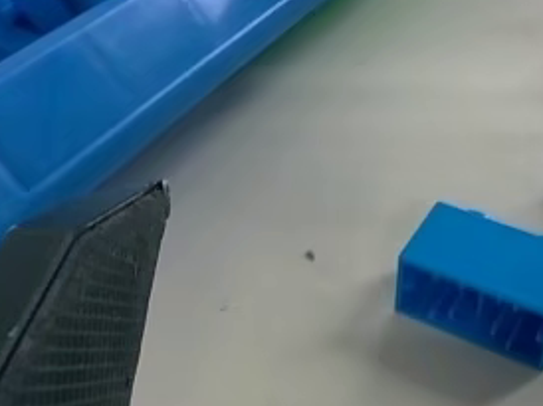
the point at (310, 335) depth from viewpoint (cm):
16.0
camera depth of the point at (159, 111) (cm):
17.0
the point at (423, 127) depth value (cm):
21.0
